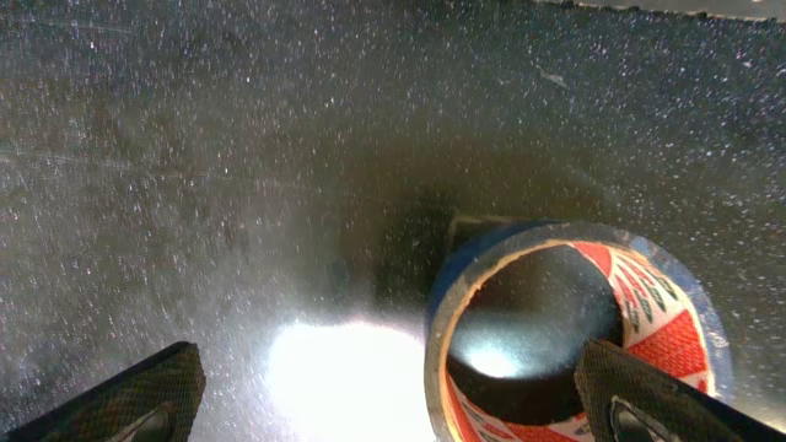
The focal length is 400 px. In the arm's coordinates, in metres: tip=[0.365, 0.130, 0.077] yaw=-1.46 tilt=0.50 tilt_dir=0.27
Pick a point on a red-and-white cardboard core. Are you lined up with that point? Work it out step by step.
Red-and-white cardboard core: at (457, 286)
Where the gripper would land: (408, 298)
Offset right in the picture ≈ 0.018 m
Offset up in the picture ≈ 0.013 m
Picture right, in the arm's axes = (cos(yaw), sin(yaw)) = (cos(-1.46), sin(-1.46)) = (0.111, -0.994)
Picture up, in the arm's axes = (-sin(yaw), cos(yaw)) = (0.994, 0.111)
Move = offset right × picture right + offset up × picture up = 0.018 × (0.111, -0.994) + 0.013 × (0.994, 0.111) = (0.015, -0.016) m
New position = tip + move = (0.365, 0.130) + (0.015, -0.016) = (0.380, 0.114) m
Length of the move = √(0.015² + (-0.016)²) = 0.022 m
Lined up (within 0.02 m)? 0.022 ≥ 0.02, so no
